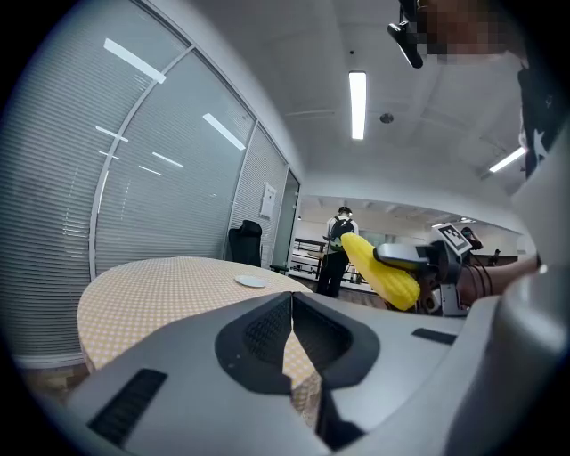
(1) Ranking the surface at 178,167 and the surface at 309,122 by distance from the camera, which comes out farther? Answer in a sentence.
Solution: The more distant is the surface at 309,122.
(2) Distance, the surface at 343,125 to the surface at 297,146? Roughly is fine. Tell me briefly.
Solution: Close to 1.1 metres.
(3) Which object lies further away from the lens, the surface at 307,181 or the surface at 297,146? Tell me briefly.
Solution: The surface at 307,181, by depth.
